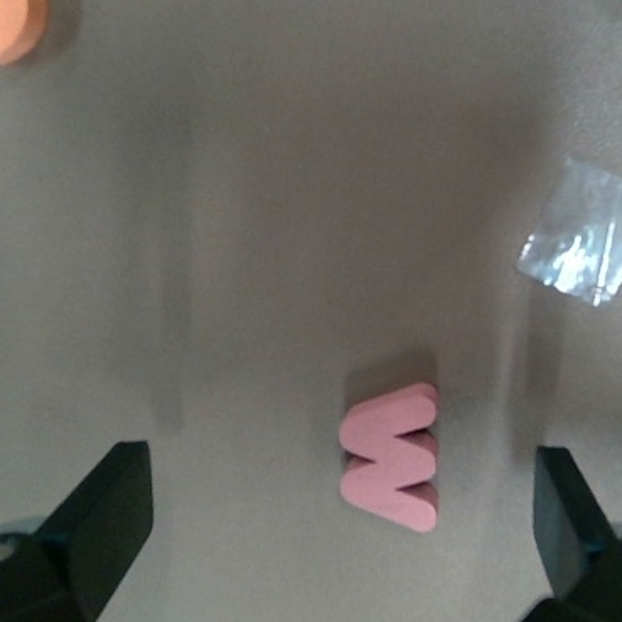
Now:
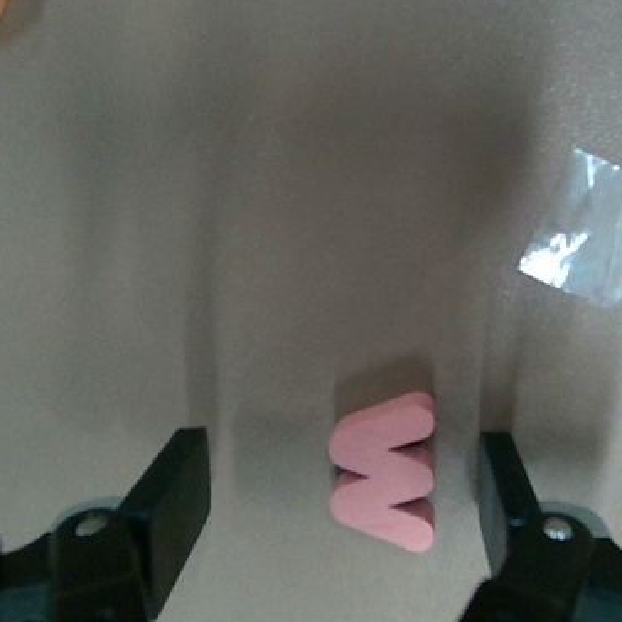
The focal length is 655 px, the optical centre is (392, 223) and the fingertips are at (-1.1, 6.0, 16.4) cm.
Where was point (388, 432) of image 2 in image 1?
[394, 420]
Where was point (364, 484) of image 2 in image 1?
[372, 468]
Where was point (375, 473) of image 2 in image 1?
[381, 458]
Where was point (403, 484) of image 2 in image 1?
[408, 469]
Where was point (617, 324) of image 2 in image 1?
[609, 321]
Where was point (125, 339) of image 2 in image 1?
[151, 333]
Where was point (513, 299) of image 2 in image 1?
[512, 295]
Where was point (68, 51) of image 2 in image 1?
[100, 67]
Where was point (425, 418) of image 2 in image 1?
[428, 408]
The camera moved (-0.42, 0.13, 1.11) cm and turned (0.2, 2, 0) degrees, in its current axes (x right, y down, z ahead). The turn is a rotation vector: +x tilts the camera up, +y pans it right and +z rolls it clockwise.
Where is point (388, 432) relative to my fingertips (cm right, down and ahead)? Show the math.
Match in image 1: (394, 420)
Lens distortion: small
Corrected for the turn = (394, 420) rotated by (-0.2, -2, 0) degrees = (371, 423)
Shift in x = 371 − 388 = -17 px
Pixels from centre = 371 − 392 = -21 px
Depth = (focal length × move right − pixels from centre × move ahead) / shift = (655 × (-0.42) − (-21) × 1.11) / (-17) = (-275.1 − (-23.31)) / (-17) = -251.79 / (-17) = 14.8 cm
Right of the camera = (x − centre x) × depth / focal length = (388 − 392) × 14.8 / 655 = -0.1 cm
Down from the camera = (y − centre y) × depth / focal length = (432 − 223) × 14.8 / 655 = 4.7 cm
From the fingertips = (right, down, depth) − fingertips = (-0.1, 4.7, 14.8) − (-1.1, 6.0, 16.4) = (1.0, -1.3, -1.6) cm
Between the fingers? maybe
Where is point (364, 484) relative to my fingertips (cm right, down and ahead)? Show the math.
Match in image 1: (372, 468)
Lens distortion: small
Corrected for the turn = (372, 468) rotated by (-0.2, -2, 0) degrees = (349, 471)
Shift in x = 349 − 364 = -15 px
Pixels from centre = 349 − 392 = -43 px
Depth = (focal length × move right − pixels from centre × move ahead) / shift = (655 × (-0.42) − (-43) × 1.11) / (-15) = (-275.1 − (-47.73)) / (-15) = -227.37 / (-15) = 15.2 cm
Right of the camera = (x − centre x) × depth / focal length = (364 − 392) × 15.2 / 655 = -0.6 cm
Down from the camera = (y − centre y) × depth / focal length = (484 − 223) × 15.2 / 655 = 6.1 cm
From the fingertips = (right, down, depth) − fingertips = (-0.6, 6.1, 15.2) − (-1.1, 6.0, 16.4) = (0.5, 0.1, -1.2) cm
Between the fingers? yes
